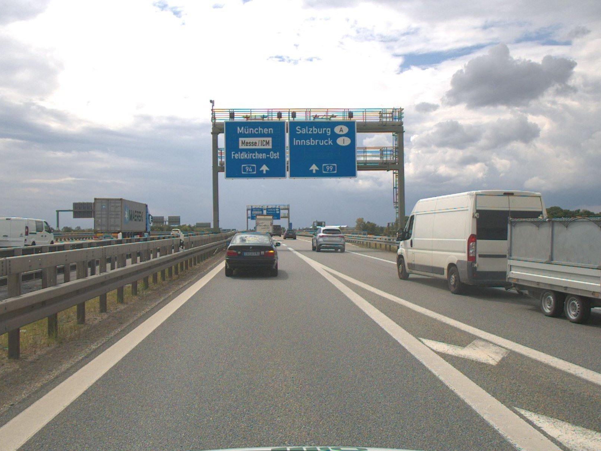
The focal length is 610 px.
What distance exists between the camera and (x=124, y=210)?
2138 inches

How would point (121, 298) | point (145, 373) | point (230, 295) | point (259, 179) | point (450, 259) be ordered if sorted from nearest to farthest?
point (145, 373) → point (121, 298) → point (230, 295) → point (450, 259) → point (259, 179)

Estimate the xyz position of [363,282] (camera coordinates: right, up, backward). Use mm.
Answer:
(1779, -1550, -17259)

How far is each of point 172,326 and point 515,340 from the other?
507 cm

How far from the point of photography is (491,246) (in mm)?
13755

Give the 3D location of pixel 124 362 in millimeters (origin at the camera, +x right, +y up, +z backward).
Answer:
(-2001, -1474, -6843)

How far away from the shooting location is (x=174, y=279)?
716 inches

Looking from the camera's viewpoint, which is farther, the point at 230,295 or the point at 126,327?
the point at 230,295

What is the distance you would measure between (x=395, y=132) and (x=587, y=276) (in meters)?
38.8

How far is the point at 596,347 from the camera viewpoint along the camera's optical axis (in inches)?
325

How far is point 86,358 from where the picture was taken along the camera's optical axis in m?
7.08

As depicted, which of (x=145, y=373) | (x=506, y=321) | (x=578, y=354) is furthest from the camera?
(x=506, y=321)

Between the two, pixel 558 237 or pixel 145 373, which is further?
pixel 558 237

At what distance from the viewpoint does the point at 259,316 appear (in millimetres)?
10455

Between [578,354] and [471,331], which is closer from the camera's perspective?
[578,354]

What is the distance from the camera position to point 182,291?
14.5 metres

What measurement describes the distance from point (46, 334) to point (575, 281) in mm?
8713

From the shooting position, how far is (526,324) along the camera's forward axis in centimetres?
1021

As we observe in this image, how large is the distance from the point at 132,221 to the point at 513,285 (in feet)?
161

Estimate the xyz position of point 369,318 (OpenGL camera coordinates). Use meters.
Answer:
(1.17, -1.51, -10.40)

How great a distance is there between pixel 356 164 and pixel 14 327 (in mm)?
41944

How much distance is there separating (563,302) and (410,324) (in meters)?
3.27

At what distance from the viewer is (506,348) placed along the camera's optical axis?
7.95 meters
